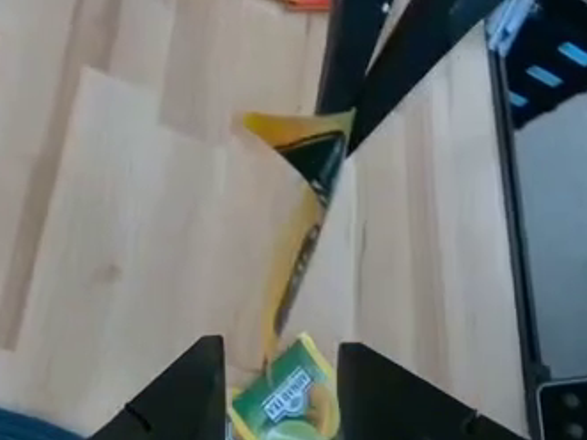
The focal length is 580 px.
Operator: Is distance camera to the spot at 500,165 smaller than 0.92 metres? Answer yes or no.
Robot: Yes.
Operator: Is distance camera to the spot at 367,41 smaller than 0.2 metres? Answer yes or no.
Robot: Yes.
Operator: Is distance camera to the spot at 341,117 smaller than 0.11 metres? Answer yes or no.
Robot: No.
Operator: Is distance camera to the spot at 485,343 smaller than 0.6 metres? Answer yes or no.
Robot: Yes.
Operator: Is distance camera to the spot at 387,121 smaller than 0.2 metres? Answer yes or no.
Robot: No.
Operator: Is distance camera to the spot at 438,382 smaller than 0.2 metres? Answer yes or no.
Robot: No.
